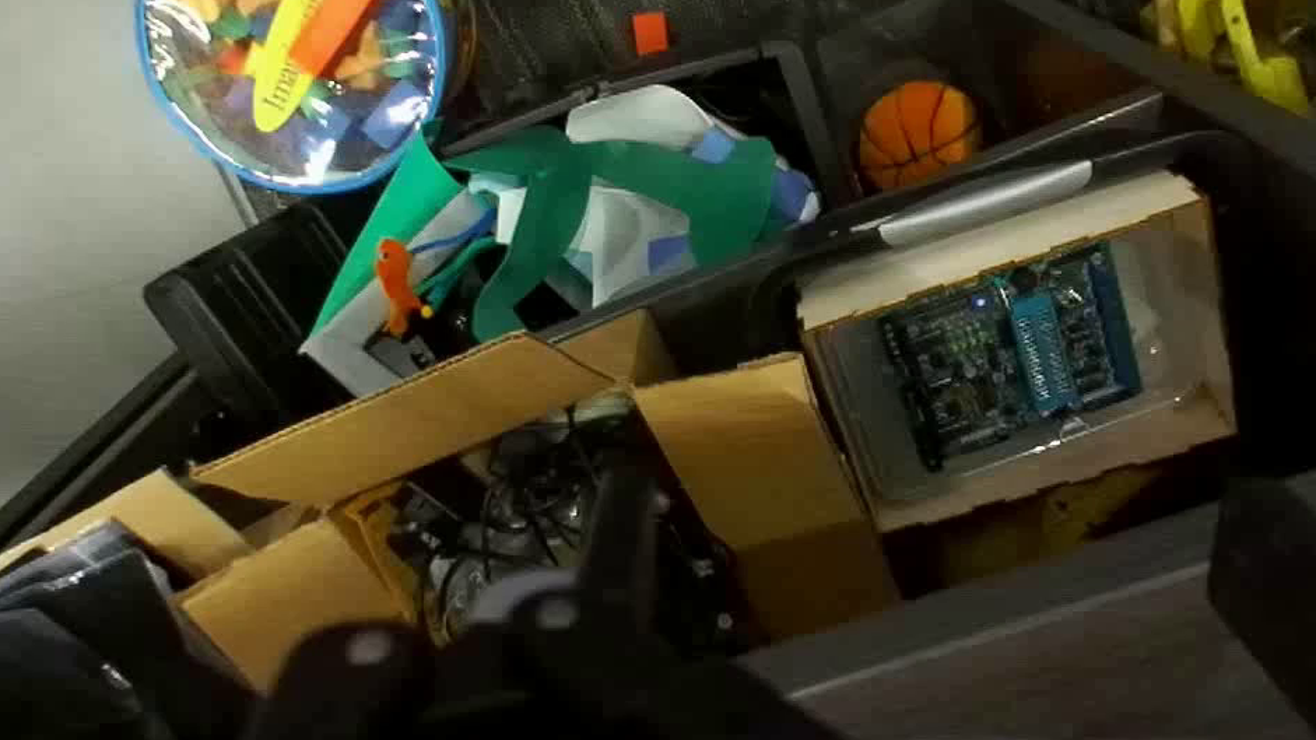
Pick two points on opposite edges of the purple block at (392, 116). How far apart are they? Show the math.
Actual size ≈ 7.0 cm
Edge pixels: (373, 140), (418, 88)
Size in the image = √((418 − 373)² + (140 − 88)²) = 69 px
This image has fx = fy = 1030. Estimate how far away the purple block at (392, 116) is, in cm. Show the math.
Depth = focal length × actual size ÷ size in the image = 1030 × 7.0 ÷ 69 = 104.5 cm
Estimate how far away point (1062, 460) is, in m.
0.554
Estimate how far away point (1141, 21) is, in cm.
119.0
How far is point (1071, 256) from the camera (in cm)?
51.7
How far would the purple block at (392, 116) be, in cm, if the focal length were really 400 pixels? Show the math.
Depth = focal length × actual size ÷ size in the image = 400 × 7.0 ÷ 69 = 40.6 cm
